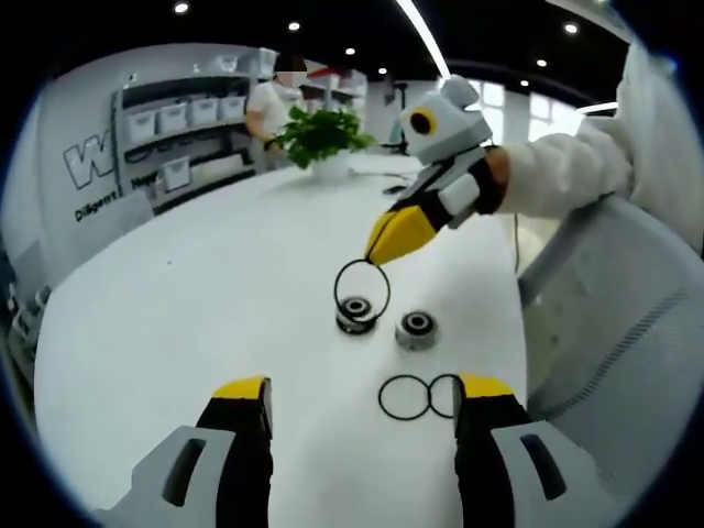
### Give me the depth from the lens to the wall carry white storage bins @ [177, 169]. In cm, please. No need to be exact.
The wall carry white storage bins @ [177, 169] sits about 155 centimeters away.

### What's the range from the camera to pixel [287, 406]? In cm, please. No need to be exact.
Somewhere near 16 centimeters.

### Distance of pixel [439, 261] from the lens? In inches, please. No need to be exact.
Somewhere near 14 inches.

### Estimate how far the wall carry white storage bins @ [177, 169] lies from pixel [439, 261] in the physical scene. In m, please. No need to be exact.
Looks like 2.37 meters.

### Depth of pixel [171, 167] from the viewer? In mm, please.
Looks like 1474 millimeters.

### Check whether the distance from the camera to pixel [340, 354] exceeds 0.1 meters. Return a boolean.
true

